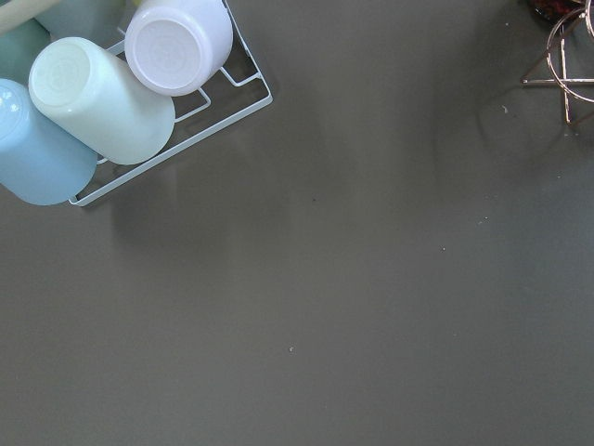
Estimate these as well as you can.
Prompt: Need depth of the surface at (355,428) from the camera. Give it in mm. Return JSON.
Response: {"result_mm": 398}

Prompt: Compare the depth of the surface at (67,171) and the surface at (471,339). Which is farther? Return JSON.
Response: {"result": "surface at (471,339)"}

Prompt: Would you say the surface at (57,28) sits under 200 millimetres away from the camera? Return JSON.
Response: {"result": false}

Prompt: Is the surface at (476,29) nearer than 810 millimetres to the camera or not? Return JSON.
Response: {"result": true}

